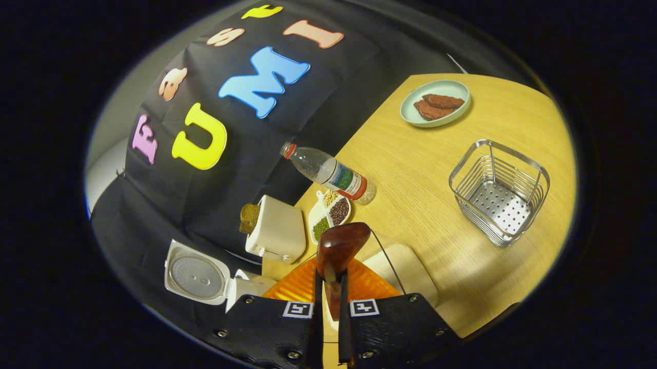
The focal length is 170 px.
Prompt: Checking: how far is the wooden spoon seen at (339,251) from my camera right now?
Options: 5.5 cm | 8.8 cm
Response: 8.8 cm

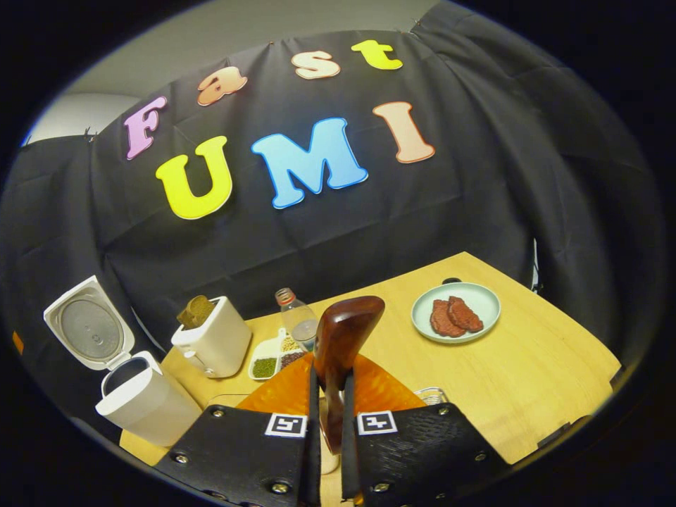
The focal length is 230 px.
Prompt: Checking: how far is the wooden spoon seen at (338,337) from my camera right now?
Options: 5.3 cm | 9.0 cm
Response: 9.0 cm

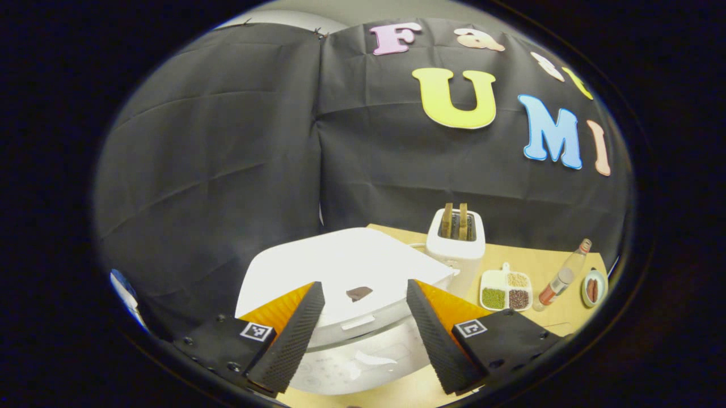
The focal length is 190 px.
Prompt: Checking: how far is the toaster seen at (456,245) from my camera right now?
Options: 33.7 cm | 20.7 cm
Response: 33.7 cm

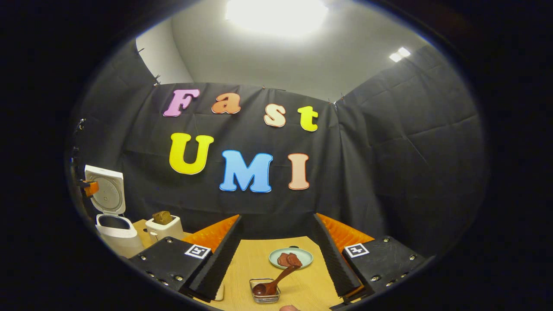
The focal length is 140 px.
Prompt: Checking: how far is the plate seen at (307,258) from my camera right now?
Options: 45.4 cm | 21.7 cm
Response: 45.4 cm

